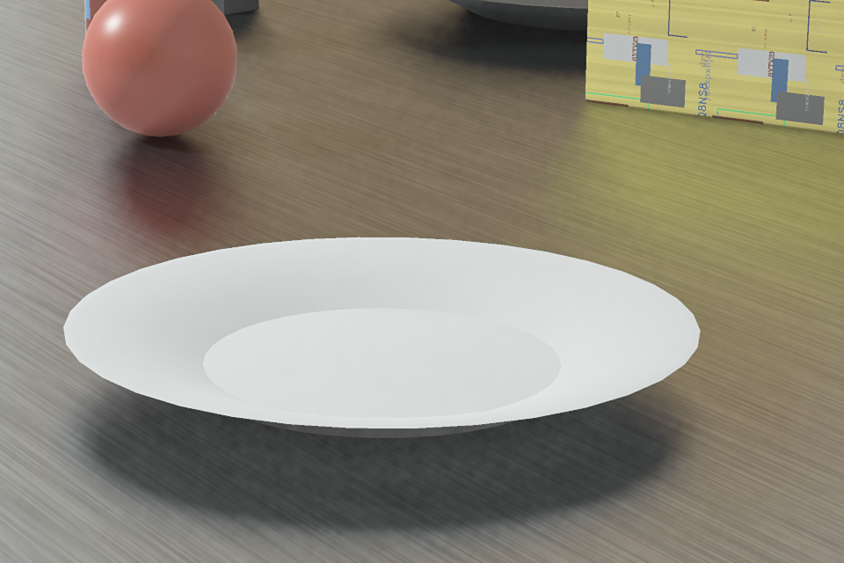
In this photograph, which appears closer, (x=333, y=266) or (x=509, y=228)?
(x=333, y=266)

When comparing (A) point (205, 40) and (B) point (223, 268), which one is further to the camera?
(A) point (205, 40)

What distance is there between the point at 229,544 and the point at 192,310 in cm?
16.8

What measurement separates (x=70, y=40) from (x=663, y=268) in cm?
50.2

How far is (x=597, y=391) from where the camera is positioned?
66.2cm

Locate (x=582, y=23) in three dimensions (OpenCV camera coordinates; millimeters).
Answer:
(86, -138, 1266)

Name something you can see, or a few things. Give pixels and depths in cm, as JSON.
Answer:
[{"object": "plate", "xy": [381, 334], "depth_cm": 74.4}]

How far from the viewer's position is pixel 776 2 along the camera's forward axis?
104.4 centimetres

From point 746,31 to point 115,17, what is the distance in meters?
0.280

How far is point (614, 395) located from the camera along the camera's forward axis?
2.136 ft

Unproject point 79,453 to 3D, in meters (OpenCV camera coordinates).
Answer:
(-0.094, 0.047, 0.651)

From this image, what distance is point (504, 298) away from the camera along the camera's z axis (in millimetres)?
767

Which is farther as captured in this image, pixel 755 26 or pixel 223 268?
pixel 755 26

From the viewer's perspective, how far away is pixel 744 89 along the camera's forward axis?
106.2 centimetres

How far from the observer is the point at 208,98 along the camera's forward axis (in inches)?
39.46

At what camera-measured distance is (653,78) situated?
3.553ft

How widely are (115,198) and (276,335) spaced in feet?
0.657

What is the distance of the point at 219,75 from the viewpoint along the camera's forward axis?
3.286 ft
